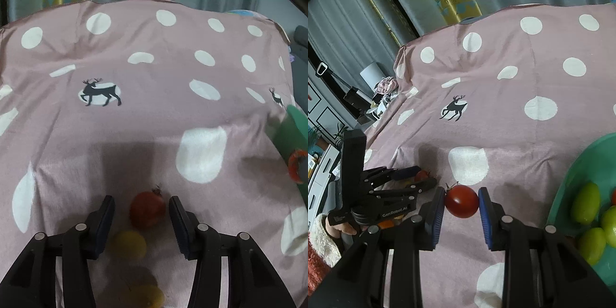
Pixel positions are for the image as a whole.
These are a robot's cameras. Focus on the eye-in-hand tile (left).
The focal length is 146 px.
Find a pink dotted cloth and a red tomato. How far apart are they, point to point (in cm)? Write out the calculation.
Pink dotted cloth: at (143, 118), depth ≈ 17.8 cm
Red tomato: at (147, 209), depth ≈ 10.0 cm
Gap in the image plane ≈ 8.9 cm
Depth gap = 17.8 - 10.0 = 7.8 cm
Straight-line distance = √(gap in the image plane² + depth gap²) = √(8.9² + 7.8²) = 11.8 cm
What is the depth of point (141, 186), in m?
0.13
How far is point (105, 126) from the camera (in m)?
0.16
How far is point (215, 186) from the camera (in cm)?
14.0
